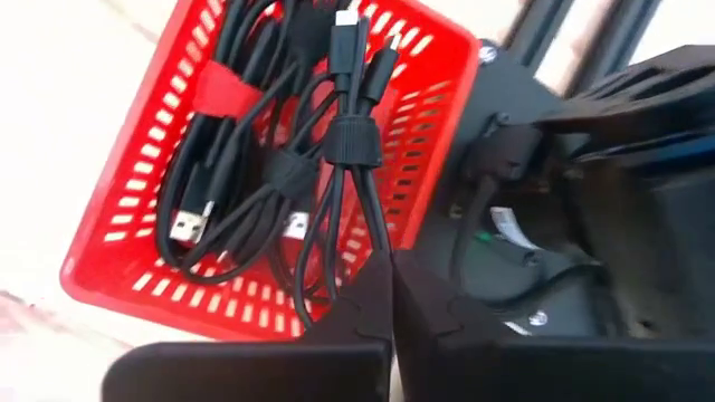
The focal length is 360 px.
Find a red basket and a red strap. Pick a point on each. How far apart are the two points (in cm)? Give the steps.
Red basket: at (117, 278), depth ≈ 13.1 cm
Red strap: at (227, 96), depth ≈ 13.8 cm
Offset across the image ≈ 7.8 cm
Depth offset = 13.8 − 13.1 = 0.7 cm
Distance = √(offset across the image² + depth offset²) = √(7.8² + 0.7²) = 7.8 cm
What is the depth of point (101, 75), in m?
0.17
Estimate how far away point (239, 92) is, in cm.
13.9
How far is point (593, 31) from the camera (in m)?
0.24
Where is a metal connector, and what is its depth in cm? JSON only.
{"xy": [190, 222], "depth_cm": 14.6}
